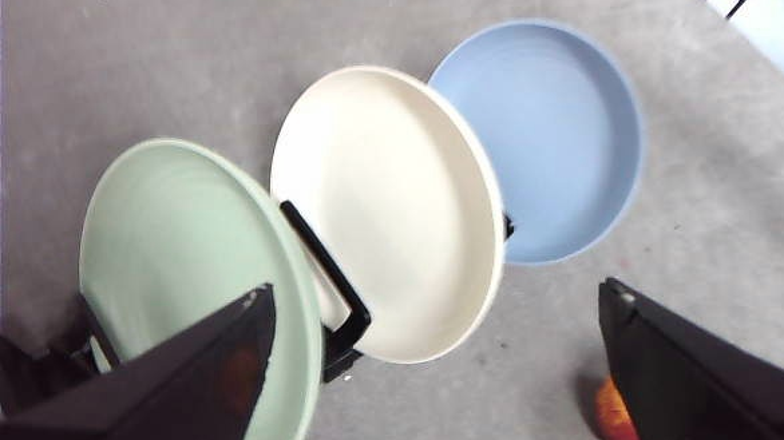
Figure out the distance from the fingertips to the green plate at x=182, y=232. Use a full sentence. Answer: Distance from the claw tips to the green plate at x=182, y=232 is estimated at 284 millimetres.
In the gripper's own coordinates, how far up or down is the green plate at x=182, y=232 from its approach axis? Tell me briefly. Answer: You'd move 88 millimetres down.
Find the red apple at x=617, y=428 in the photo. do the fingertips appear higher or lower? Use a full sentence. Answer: In the photo, the fingertips appear higher than the red apple at x=617, y=428.
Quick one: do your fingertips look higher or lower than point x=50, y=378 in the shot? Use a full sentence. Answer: The fingertips are higher in the shot.
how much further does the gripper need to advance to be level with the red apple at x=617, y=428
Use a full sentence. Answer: Depth-wise, along the approach, the red apple at x=617, y=428 lies in front of the fingers by 246 millimetres.
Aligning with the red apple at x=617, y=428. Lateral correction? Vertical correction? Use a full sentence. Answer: Lining the jaws up with the red apple at x=617, y=428 requires a translation of 133 millimetres to the right and 262 millimetres down.
